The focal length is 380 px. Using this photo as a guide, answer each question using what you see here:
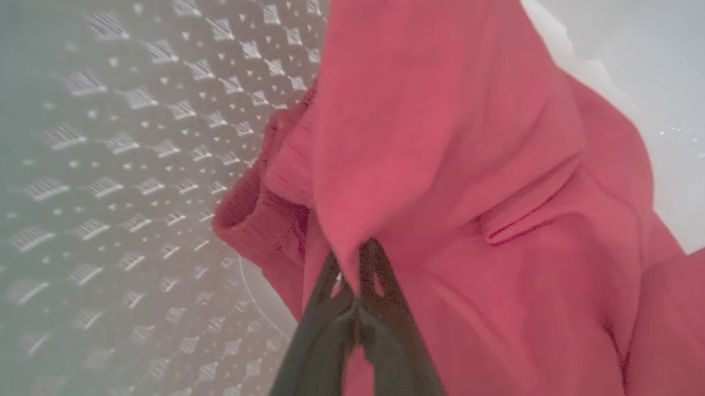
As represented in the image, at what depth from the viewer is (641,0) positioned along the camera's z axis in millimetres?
155

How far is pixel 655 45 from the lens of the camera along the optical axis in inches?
6.29

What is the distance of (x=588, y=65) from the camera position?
0.547 feet

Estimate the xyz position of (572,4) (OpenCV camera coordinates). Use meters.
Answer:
(0.099, -0.088, 0.163)

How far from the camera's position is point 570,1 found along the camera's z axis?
0.534 feet

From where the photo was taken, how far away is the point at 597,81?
167mm

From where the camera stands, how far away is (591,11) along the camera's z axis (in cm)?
16.2

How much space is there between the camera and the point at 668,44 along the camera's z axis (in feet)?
0.518

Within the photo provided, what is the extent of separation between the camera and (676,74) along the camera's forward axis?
0.160m

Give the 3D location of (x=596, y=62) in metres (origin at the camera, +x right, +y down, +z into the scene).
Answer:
(0.112, -0.063, 0.166)

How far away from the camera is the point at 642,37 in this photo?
0.527 ft
